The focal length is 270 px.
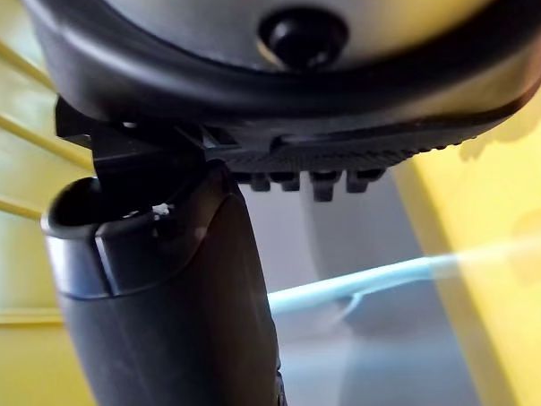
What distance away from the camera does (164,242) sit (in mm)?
63

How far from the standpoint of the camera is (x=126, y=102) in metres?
0.06

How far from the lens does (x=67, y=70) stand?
57 millimetres

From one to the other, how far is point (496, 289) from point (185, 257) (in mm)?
205

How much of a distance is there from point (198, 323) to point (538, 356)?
0.20 m

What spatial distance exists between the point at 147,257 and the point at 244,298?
0.03 metres

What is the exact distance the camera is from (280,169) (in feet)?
0.30

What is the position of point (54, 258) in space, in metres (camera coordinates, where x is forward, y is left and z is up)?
(0.062, 0.049, -0.013)

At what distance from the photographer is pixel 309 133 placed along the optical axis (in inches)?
2.60

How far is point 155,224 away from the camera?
2.44 inches

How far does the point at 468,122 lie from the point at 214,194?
2.57 inches

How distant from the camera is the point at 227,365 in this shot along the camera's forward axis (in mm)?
71

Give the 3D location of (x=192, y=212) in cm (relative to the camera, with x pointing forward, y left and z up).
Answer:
(6.6, 1.9, -0.2)

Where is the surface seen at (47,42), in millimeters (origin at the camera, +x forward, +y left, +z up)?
(53, 43, 31)

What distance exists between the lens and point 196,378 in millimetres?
67

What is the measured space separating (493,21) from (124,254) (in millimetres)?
86

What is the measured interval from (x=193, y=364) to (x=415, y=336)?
0.615 feet

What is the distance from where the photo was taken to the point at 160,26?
0.05 metres
